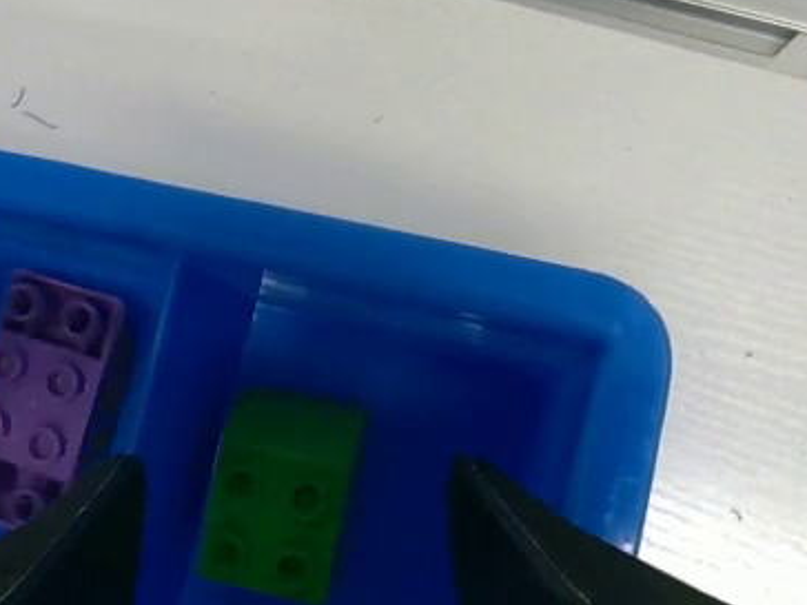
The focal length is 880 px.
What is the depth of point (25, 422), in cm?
21.6
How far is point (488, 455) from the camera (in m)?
0.213
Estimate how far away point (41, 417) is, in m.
0.215
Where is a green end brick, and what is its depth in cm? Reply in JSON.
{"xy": [287, 459], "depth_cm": 19.9}
